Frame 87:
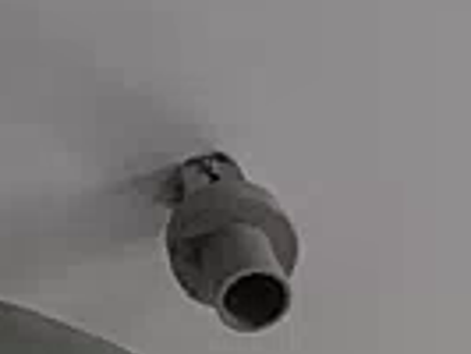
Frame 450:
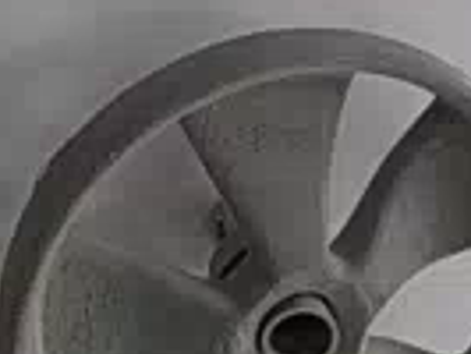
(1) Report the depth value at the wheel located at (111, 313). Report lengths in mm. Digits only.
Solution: 370
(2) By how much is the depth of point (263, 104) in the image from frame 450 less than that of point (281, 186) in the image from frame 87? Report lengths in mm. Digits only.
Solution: 134
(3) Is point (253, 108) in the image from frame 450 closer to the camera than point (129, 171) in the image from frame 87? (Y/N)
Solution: Y.
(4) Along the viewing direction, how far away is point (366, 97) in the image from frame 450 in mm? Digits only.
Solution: 463
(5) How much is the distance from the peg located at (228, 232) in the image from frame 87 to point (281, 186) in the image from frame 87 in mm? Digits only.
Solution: 109
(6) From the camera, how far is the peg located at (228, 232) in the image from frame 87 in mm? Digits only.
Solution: 386
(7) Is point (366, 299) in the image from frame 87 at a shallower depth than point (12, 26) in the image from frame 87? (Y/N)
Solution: N.
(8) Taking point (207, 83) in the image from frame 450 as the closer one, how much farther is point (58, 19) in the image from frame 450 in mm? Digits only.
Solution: 86
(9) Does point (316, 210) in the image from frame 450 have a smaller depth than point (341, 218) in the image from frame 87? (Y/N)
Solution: Y.
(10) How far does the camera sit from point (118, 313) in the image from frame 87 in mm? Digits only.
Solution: 503
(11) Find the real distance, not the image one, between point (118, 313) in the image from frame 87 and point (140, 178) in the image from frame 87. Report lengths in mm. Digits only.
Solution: 98
